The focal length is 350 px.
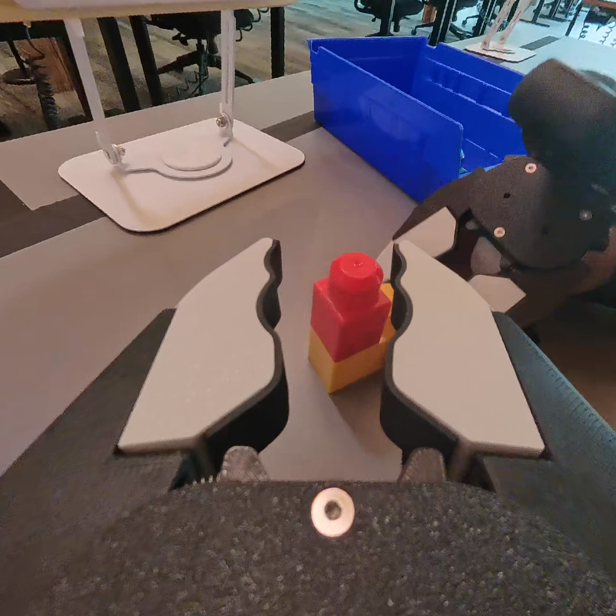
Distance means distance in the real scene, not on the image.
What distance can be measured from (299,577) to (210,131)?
489 mm

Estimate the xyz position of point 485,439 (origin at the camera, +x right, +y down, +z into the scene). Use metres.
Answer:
(0.032, 0.023, 0.063)

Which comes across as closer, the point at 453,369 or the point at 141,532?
the point at 141,532

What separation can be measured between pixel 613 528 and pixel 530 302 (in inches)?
6.12

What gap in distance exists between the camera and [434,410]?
0.068m

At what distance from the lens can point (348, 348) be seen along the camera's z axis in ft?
0.647

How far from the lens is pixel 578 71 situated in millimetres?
108

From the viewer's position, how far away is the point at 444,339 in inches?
3.22

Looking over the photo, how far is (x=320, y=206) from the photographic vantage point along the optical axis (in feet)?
1.185

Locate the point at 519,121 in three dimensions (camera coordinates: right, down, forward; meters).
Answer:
(0.086, -0.076, 0.127)

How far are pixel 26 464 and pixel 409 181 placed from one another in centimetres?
37.8

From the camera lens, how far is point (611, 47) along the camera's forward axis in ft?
3.706

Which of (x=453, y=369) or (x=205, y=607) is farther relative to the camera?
(x=453, y=369)

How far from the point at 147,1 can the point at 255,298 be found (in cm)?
29.4

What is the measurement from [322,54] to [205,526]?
490mm

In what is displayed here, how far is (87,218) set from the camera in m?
0.332

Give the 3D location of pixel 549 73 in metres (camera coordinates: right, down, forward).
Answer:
(0.090, -0.088, 0.114)

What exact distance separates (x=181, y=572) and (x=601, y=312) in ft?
1.170

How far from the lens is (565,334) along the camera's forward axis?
10.53 inches

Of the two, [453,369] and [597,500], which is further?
[453,369]

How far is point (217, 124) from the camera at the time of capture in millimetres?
424
